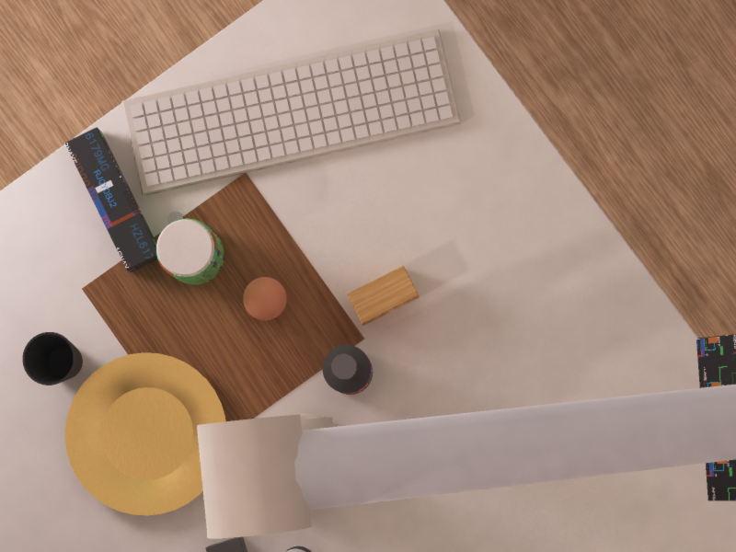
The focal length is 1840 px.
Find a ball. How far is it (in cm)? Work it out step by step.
Pixel: (264, 298)
Edges: (243, 298), (286, 298)
Size in pixels = 286 - 243 = 43 px
Real size ≈ 5.6 cm
Depth = focal length * real size / size in pixels = 1840 * 5.6 / 43 = 239.6 cm
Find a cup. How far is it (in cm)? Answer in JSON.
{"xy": [51, 359], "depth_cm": 243.7}
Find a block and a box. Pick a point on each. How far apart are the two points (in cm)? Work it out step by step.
Block: pixel (383, 295), depth ≈ 239.0 cm
Box: pixel (113, 199), depth ≈ 241.4 cm
Difference across the image ≈ 37.5 cm
Depth difference = 241.4 - 239.0 = 2.4 cm
Straight-line distance = sqrt(difference across the image^2 + depth difference^2) = sqrt(37.5^2 + 2.4^2) = 37.6 cm
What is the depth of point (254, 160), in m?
2.439
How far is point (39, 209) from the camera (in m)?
2.458
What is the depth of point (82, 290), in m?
2.448
